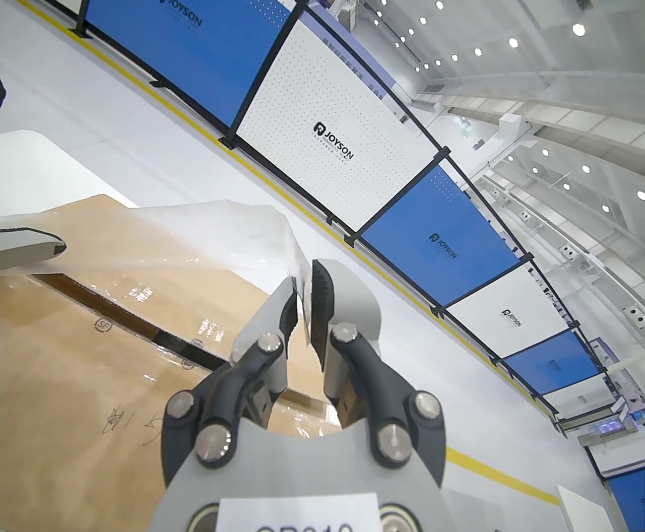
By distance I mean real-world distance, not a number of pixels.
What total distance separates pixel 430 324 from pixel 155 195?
2720 mm

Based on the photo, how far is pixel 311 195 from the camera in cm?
242.5

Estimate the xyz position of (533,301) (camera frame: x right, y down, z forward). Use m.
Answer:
(2.517, 0.362, 2.599)

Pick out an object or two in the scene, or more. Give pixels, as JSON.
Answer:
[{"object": "tape", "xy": [201, 233]}]

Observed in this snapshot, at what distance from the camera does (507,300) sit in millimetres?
2666

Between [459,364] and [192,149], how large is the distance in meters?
3.185

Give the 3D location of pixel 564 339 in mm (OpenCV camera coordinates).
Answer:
(3130, 850, 2766)

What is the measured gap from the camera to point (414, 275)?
2.770 m

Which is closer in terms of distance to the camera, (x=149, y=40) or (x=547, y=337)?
(x=149, y=40)

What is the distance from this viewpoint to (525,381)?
130.69 inches

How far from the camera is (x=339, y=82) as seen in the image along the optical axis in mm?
1804

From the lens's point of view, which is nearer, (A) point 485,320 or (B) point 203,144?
(B) point 203,144

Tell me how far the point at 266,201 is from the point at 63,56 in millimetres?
1722

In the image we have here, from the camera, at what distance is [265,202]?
2001 mm

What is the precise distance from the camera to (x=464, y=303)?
2817mm

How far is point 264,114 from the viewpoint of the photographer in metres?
2.026

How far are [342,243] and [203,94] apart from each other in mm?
1790

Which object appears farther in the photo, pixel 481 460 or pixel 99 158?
pixel 481 460
